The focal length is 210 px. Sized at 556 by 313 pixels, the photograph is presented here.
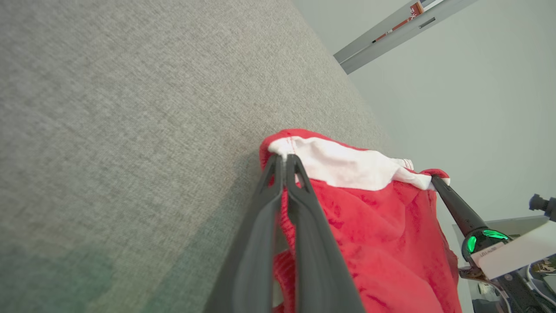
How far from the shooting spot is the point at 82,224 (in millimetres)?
72

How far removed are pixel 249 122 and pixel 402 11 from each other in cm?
55.1

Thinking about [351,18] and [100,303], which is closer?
[100,303]

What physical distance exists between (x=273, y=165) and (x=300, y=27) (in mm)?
211

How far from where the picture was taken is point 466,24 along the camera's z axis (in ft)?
1.511

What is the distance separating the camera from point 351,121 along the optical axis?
24.5 cm

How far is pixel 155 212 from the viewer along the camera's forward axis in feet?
0.289

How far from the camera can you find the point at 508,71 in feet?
1.633

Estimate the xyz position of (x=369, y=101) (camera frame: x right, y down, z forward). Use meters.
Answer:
(0.289, -0.150, 0.669)

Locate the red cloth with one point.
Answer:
(382, 243)

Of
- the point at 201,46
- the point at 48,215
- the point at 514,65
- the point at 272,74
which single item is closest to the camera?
the point at 48,215

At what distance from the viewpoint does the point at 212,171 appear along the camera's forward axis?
10.9cm

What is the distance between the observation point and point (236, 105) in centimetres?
13.2

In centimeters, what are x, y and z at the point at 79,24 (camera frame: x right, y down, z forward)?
(-8.7, -5.5, 8.9)

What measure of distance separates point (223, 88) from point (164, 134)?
0.048 metres

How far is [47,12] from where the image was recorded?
81mm

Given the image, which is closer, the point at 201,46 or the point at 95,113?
the point at 95,113

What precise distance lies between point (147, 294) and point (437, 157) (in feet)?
3.000
